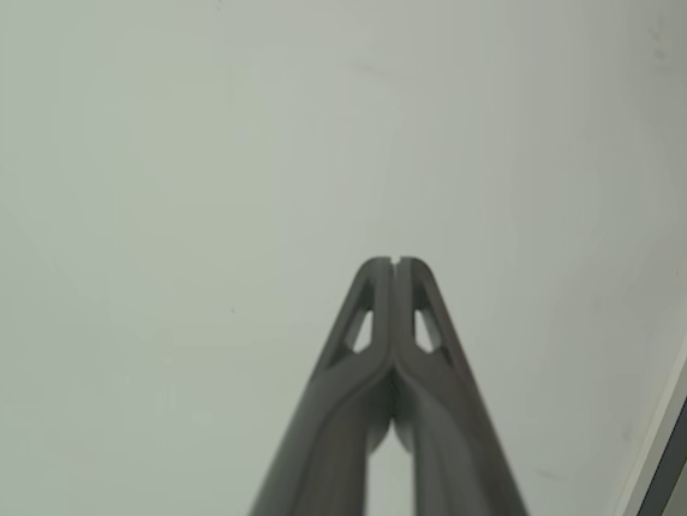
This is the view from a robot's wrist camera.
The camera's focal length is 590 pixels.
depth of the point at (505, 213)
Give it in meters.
0.60 m
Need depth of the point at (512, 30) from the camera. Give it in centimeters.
52 cm
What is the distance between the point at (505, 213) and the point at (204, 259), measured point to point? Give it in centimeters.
32 cm
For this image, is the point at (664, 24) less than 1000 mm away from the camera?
yes
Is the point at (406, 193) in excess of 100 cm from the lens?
no
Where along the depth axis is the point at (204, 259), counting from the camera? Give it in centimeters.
64 cm
